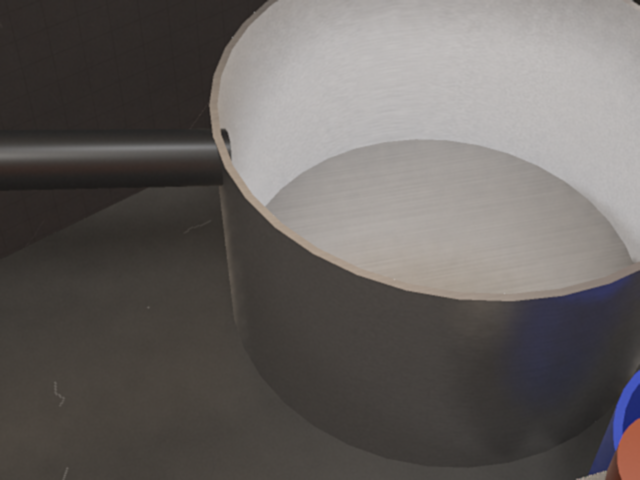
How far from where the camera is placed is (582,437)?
45.4 cm

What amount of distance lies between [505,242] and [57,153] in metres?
0.23

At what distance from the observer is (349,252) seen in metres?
0.51

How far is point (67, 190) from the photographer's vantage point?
0.87 meters

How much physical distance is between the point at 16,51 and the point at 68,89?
0.196 ft

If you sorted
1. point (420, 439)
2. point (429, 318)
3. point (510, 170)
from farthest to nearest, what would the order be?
point (510, 170)
point (420, 439)
point (429, 318)

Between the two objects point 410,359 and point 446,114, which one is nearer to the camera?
point 410,359

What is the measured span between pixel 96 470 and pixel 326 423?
96 millimetres

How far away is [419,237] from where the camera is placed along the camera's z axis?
1.708ft

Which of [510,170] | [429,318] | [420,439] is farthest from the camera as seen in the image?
[510,170]

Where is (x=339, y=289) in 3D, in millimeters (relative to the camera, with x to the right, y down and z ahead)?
(7, 17, 373)

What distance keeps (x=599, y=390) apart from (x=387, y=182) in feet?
0.54

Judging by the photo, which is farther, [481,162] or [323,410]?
[481,162]

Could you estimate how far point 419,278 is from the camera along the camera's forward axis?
50.4 cm

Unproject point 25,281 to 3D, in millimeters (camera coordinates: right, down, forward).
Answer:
(-137, 19, 504)

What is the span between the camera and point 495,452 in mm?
436

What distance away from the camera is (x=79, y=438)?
1.474 ft

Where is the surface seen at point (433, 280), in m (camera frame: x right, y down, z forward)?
(0.053, 0.019, 0.503)

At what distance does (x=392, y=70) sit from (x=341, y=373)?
0.18 m

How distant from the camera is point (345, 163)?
55.3cm

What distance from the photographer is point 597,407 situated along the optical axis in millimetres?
445

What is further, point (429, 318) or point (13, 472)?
point (13, 472)

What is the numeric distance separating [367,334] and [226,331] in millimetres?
118
